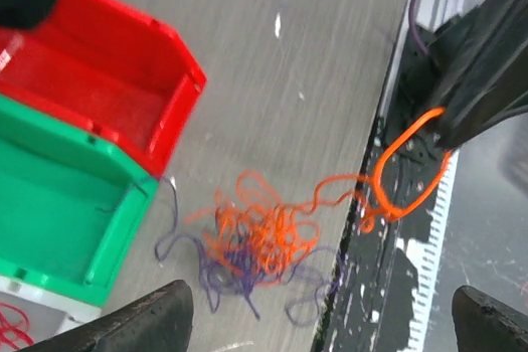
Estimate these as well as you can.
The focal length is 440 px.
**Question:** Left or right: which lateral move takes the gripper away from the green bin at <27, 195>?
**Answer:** right

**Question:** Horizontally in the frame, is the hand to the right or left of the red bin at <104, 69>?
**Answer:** right

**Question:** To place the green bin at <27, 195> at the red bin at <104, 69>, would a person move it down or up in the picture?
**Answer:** up

